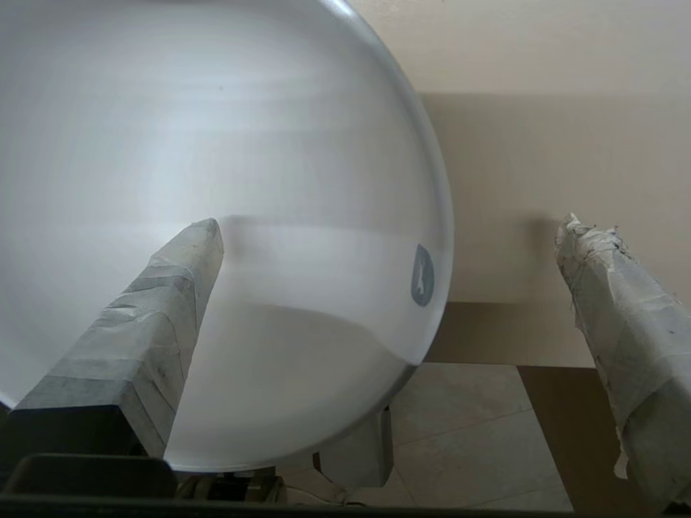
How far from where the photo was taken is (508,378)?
50.02 inches

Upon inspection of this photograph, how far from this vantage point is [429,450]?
1461 millimetres

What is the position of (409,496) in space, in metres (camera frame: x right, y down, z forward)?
(0.222, 0.817, 1.587)

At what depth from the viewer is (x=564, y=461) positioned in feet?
1.83

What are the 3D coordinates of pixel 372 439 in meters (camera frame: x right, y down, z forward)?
(0.065, 0.431, 1.105)

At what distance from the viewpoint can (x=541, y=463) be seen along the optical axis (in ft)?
4.73

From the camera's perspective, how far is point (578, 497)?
1.714ft

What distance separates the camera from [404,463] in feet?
4.94

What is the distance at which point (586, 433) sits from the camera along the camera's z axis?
19.22 inches

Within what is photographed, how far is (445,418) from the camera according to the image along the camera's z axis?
138.0 centimetres

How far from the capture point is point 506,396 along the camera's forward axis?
1.31 metres
